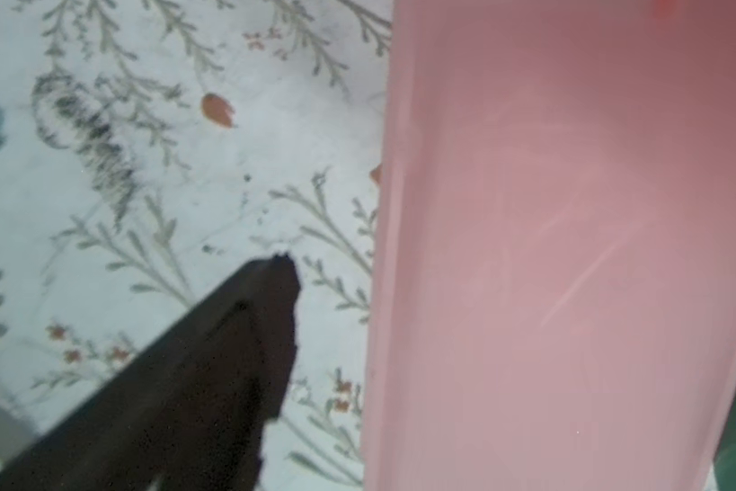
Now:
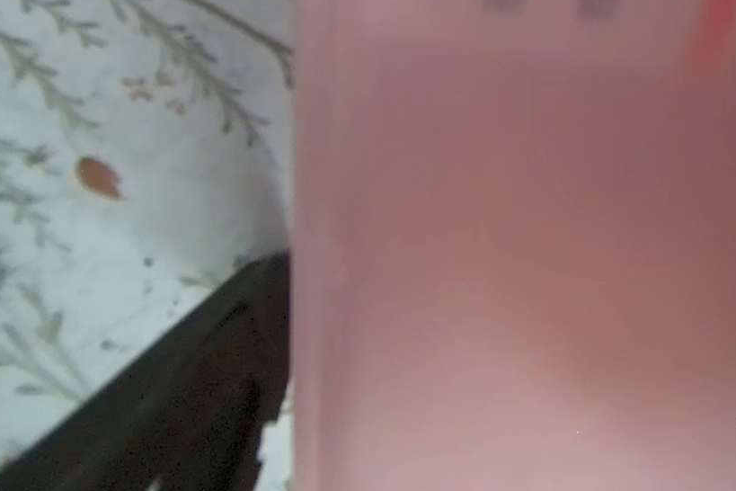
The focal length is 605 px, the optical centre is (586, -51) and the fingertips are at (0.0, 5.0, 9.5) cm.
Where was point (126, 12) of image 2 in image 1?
out of view
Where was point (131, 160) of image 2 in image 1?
[243, 96]
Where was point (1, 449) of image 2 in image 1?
[111, 341]
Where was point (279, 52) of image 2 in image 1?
[359, 14]
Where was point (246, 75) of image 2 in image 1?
[334, 31]
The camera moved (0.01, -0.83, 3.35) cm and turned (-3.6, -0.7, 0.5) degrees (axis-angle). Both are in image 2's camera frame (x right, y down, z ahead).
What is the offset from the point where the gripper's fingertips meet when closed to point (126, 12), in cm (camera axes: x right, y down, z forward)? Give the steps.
In image 1: out of view, so can't triangulate
Depth by eye: about 7.9 cm
Right of the camera = (x - centre x) * depth / focal length = (126 - 586) * 7.9 / 605 = -6.0 cm
Down from the camera = (y - centre y) * depth / focal length = (12 - (-51)) * 7.9 / 605 = 0.8 cm
From the fingertips = (right, down, depth) - fingertips = (-6.0, 0.8, 7.9) - (0.0, 5.0, 9.5) = (-6.0, -4.2, -1.6) cm
Between the fingers? no
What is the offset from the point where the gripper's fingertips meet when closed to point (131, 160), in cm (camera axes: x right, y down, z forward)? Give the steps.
In image 1: (243, 96)
Lens distortion: small
Without the rotation = (243, 96) rotated by (3.6, 0.7, -0.5) degrees = (258, 58)
Shift in x = 258 - 131 = 127 px
Pixels from centre = 258 - 586 = -328 px
Depth = (focal length * move right - pixels from centre * move ahead) / shift = (605 * 0.01 - (-328) * 3.35) / 127 = (6.05 - (-1098.8)) / 127 = 1104.85 / 127 = 8.7 cm
Right of the camera = (x - centre x) * depth / focal length = (131 - 586) * 8.7 / 605 = -6.5 cm
Down from the camera = (y - centre y) * depth / focal length = (160 - (-51)) * 8.7 / 605 = 3.0 cm
From the fingertips = (right, down, depth) - fingertips = (-6.5, 3.0, 8.7) - (0.0, 5.0, 9.5) = (-6.5, -2.0, -0.8) cm
Between the fingers? no
